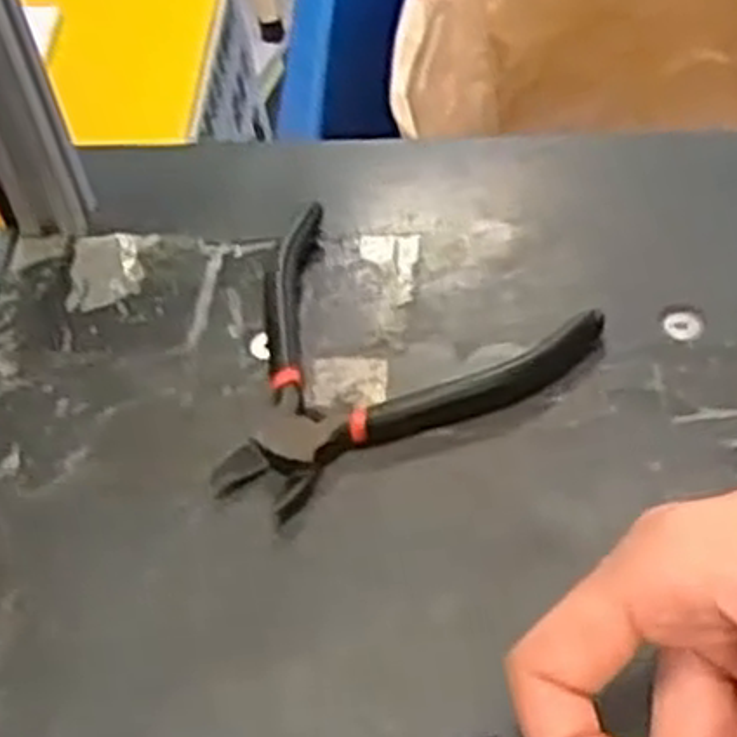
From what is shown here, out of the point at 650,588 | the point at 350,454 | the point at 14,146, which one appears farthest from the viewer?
the point at 14,146

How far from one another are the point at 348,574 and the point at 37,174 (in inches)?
7.29

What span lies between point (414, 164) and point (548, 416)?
0.411 feet

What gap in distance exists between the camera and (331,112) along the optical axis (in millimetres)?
1056

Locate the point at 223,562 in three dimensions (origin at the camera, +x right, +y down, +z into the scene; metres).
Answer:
(-0.039, 0.054, 0.344)

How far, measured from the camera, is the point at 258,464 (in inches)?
14.33

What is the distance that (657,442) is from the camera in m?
0.357

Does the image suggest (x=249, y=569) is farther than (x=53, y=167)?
No

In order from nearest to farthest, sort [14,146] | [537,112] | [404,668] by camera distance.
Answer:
1. [404,668]
2. [14,146]
3. [537,112]

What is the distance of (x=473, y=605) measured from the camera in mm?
325

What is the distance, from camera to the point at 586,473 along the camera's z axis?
352 mm

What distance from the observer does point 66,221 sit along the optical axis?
44.9 cm

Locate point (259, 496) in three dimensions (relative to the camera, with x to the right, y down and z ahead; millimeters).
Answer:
(-30, 37, 358)

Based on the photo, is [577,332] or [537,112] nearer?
[577,332]

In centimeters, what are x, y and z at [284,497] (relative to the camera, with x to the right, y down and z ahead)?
(-2.4, 3.7, 35.7)

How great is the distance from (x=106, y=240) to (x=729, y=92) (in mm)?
754

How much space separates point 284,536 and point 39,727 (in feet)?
0.263

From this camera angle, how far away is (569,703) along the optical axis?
262 mm

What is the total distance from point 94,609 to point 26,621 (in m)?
0.018

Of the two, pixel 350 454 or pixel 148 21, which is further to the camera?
pixel 148 21

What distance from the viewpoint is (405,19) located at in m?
0.808

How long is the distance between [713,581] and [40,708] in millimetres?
175

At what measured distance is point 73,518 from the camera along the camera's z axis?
361 mm
